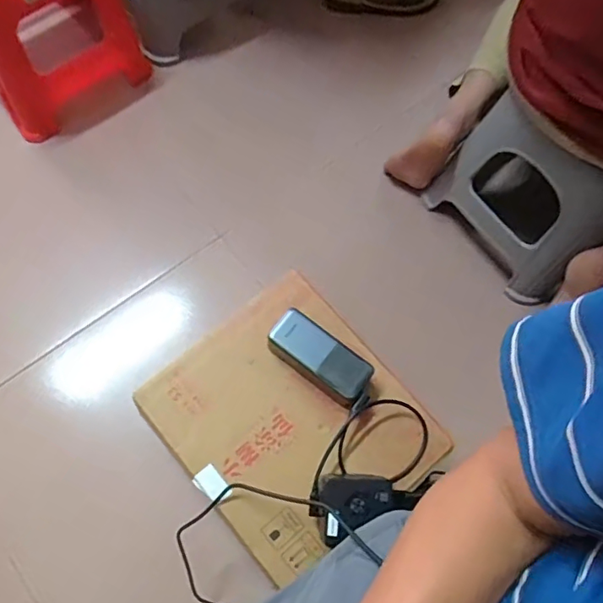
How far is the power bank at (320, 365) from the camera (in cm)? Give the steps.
Opposite edges: (274, 324), (366, 392)
Actual size: about 14.6 cm
Size in pixels = sqrt((366 - 274)^2 + (392 - 324)^2) = 114 px
Focal length: about 510 px
Depth = focal length * actual size / size in pixels = 510 * 14.6 / 114 = 65.3 cm
